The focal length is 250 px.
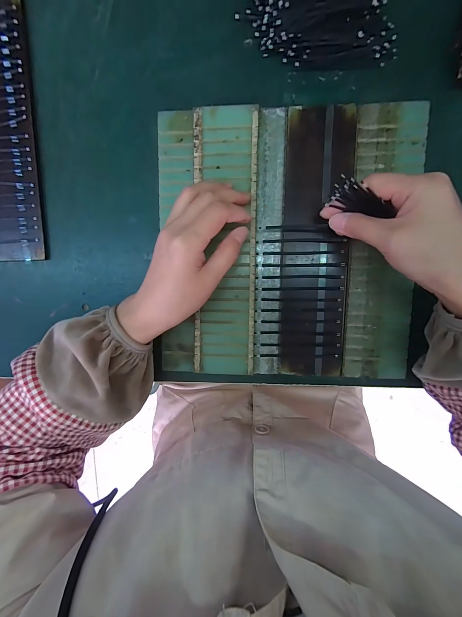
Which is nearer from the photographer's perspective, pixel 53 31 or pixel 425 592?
pixel 425 592

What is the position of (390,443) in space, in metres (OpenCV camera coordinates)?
(0.641, 0.541, 1.017)

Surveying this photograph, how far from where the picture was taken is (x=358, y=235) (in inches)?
8.38

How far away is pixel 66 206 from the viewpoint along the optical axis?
279mm

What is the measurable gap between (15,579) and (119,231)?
28.4 centimetres

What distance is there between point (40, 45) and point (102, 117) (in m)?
0.091

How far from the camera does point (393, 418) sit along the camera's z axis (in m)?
1.005

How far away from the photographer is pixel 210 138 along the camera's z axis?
249mm

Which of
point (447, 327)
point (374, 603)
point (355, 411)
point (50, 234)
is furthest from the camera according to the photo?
point (355, 411)

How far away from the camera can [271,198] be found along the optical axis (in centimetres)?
25.6

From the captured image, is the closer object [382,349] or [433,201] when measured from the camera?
[433,201]

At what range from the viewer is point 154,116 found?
0.257m

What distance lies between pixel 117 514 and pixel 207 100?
0.389 metres

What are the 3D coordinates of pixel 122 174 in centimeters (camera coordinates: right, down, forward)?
(-11.6, -14.4, 27.0)

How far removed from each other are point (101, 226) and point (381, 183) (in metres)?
0.271

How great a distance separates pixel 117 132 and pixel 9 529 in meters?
0.359

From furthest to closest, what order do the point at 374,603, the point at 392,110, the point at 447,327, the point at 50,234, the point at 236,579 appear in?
the point at 50,234 > the point at 392,110 > the point at 447,327 > the point at 236,579 > the point at 374,603

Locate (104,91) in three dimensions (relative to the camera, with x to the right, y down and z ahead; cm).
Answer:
(-13.2, -22.5, 26.3)

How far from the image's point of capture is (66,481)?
0.233 metres

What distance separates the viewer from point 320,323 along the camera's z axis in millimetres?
266

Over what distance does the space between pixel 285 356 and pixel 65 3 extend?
1.385 feet

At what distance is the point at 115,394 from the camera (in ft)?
0.773

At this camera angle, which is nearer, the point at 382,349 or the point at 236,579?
the point at 236,579
